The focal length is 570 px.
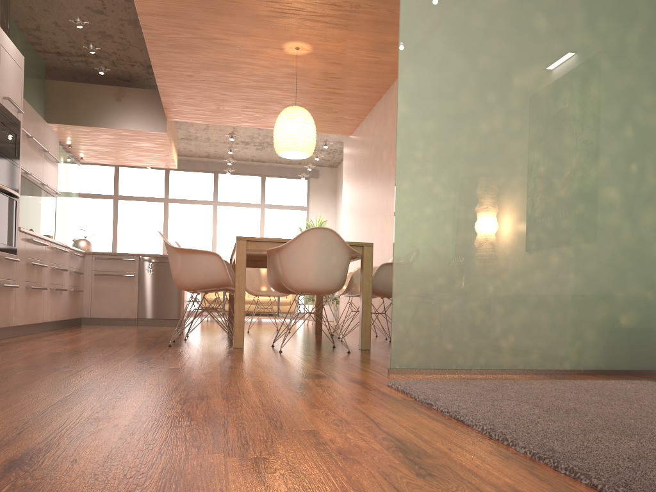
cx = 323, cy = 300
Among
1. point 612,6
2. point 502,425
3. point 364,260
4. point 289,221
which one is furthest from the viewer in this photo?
point 289,221

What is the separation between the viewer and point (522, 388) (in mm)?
2263

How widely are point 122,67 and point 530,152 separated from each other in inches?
249

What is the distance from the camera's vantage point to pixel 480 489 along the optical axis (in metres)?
1.06

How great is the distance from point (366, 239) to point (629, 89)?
428 cm

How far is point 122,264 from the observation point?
6.95 metres

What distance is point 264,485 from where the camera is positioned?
1049mm

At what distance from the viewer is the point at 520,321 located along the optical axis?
2933mm

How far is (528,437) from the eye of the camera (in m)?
1.42

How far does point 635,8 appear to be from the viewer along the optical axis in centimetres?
306

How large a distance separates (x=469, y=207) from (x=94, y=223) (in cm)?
1048

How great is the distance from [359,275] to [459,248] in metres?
2.41

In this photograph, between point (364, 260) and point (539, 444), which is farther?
point (364, 260)

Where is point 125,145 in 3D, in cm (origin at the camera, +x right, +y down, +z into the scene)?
(-295, -232, 841)

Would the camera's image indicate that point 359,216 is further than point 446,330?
Yes

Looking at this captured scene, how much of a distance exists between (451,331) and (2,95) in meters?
3.68

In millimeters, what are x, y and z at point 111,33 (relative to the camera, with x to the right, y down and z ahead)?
(-2459, -3092, 6541)

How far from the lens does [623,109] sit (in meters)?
3.05

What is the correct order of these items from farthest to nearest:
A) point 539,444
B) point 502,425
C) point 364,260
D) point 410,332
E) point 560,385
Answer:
point 364,260 → point 410,332 → point 560,385 → point 502,425 → point 539,444

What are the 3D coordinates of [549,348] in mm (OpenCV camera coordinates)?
(1182, 251, 2964)

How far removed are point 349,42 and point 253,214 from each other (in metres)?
7.28

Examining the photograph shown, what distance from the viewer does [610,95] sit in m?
3.03

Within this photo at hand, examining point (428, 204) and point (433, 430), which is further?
point (428, 204)
